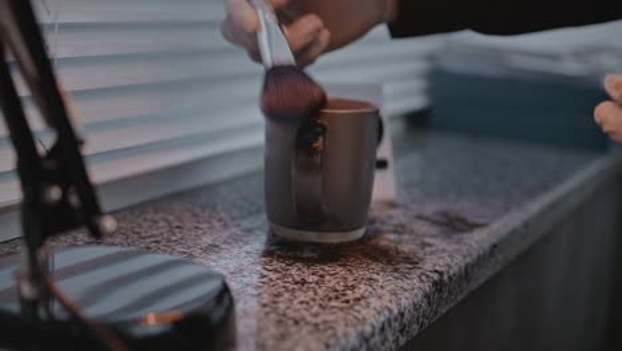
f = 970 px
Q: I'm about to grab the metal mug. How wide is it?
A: 8.1 cm.
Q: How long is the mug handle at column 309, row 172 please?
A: 7.0 cm.
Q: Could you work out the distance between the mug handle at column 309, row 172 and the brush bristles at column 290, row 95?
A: 5.6 cm.
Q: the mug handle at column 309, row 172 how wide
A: 2.0 cm.
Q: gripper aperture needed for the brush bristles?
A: 4.3 cm.
